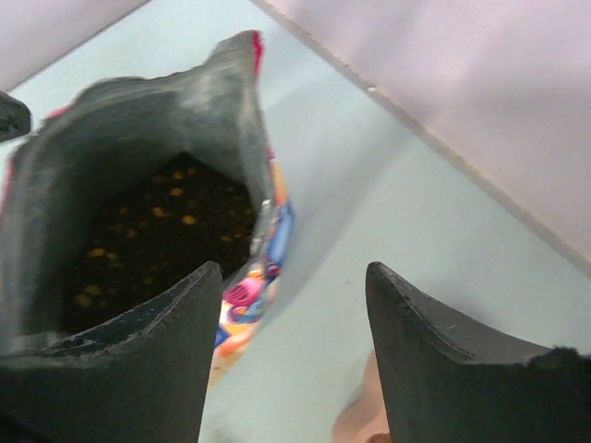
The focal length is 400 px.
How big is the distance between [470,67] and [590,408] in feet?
1.749

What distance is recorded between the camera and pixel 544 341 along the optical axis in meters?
0.526

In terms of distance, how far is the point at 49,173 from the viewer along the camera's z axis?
0.732ft

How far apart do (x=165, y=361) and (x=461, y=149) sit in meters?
0.593

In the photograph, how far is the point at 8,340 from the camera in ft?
0.591

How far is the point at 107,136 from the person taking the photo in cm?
26.2

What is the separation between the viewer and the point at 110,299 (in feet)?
1.240

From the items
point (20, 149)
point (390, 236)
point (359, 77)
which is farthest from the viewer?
point (359, 77)

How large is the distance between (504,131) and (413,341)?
20.48 inches

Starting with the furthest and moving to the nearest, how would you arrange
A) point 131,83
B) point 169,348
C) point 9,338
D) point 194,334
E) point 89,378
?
point 131,83 > point 9,338 > point 194,334 > point 169,348 > point 89,378

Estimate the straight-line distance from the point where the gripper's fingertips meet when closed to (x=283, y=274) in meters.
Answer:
0.368

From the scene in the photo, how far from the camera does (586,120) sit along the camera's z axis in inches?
17.26

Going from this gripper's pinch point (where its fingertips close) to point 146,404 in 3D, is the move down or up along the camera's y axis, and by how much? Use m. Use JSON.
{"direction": "down", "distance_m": 0.018}

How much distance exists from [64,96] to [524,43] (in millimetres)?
591

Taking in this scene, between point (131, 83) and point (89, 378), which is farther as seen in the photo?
point (131, 83)

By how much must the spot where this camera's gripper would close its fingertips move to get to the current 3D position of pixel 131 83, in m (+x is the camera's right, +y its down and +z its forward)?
(-0.097, -0.101, 0.088)

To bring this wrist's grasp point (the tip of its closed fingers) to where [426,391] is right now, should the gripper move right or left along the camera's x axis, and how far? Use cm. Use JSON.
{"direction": "right", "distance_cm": 2.8}

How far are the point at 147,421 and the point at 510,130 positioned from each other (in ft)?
1.834

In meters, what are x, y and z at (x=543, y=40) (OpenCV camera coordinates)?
(0.260, -0.190, 0.412)

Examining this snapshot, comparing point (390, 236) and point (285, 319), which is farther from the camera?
point (390, 236)

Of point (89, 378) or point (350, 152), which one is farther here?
point (350, 152)

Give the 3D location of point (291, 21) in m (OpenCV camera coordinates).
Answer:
(-0.007, -0.329, 0.652)

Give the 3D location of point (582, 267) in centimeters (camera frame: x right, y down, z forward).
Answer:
(41.3, 6.6, 56.8)

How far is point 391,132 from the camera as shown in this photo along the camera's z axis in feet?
1.982

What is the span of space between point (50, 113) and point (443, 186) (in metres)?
0.568

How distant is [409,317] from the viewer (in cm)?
9.1

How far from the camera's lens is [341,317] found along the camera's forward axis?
505 mm
